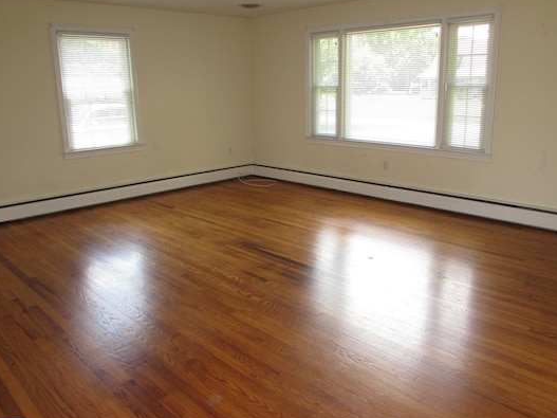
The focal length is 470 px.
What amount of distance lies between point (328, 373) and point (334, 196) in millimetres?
3835

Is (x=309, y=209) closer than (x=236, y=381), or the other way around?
(x=236, y=381)

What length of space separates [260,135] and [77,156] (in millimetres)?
2810

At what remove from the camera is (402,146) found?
5.61 m

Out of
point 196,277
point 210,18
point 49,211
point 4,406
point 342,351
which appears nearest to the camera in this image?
point 4,406

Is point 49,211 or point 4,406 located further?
point 49,211

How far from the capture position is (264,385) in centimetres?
238

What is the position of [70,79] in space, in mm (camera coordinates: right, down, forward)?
(-2422, -1502, 5423)

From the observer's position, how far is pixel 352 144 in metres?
6.15

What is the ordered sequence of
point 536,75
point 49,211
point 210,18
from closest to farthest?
1. point 536,75
2. point 49,211
3. point 210,18

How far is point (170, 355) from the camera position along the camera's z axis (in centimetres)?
265

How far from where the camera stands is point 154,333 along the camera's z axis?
9.42ft

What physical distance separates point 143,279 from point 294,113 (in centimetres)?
389

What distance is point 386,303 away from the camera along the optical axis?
3212 mm

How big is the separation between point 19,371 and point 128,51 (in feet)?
14.5

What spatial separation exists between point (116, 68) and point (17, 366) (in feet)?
13.8

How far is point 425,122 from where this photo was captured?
5.36 m

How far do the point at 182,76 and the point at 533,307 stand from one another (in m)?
5.13

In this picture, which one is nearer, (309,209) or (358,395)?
(358,395)

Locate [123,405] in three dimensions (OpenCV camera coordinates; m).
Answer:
(-0.74, 0.93, 2.26)

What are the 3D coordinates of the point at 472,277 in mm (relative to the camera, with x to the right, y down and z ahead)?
(1476, 520, 3566)

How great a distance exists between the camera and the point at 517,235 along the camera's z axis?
4470 mm

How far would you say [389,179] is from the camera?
19.2 ft
